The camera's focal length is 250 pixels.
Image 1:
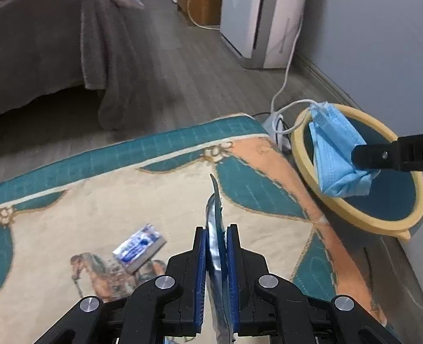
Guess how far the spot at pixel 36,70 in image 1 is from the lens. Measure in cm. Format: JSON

{"value_cm": 52.5}

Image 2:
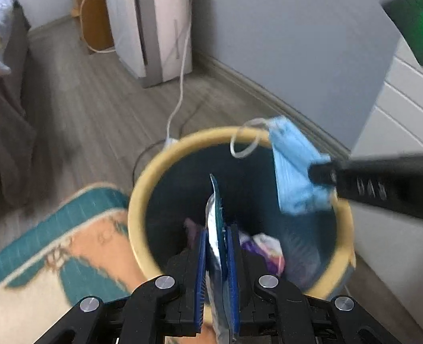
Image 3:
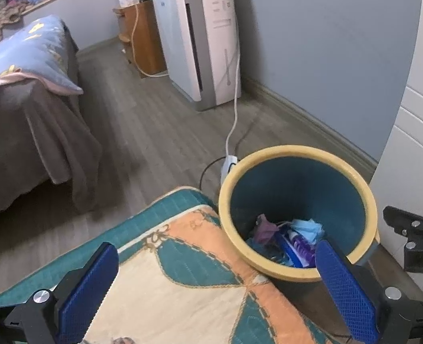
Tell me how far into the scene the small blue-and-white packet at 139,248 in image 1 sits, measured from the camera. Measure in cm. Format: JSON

{"value_cm": 25.2}

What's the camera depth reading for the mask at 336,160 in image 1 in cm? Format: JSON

{"value_cm": 18.7}

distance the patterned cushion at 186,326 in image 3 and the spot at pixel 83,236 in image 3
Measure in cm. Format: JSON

{"value_cm": 54.9}

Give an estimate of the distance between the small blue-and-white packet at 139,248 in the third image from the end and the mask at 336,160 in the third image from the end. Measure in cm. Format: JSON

{"value_cm": 21.5}

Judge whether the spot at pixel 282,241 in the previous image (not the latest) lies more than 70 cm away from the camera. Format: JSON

{"value": false}

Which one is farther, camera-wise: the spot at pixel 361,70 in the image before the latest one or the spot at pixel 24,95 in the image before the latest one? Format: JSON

{"value": "spot at pixel 24,95 in the image before the latest one"}

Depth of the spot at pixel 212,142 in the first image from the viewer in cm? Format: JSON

{"value_cm": 35.4}

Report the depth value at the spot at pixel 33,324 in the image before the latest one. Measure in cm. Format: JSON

{"value_cm": 19.7}

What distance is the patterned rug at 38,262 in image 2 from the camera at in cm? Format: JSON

{"value_cm": 24.2}

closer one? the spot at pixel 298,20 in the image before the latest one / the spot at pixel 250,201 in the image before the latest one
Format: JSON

{"value": "spot at pixel 250,201 in the image before the latest one"}

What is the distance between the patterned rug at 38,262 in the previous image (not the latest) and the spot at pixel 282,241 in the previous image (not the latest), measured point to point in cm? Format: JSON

{"value_cm": 40.1}

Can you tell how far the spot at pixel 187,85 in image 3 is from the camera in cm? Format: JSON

{"value_cm": 108.3}

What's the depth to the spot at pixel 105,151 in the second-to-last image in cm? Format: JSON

{"value_cm": 70.7}

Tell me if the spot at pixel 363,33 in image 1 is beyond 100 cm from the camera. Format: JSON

{"value": false}

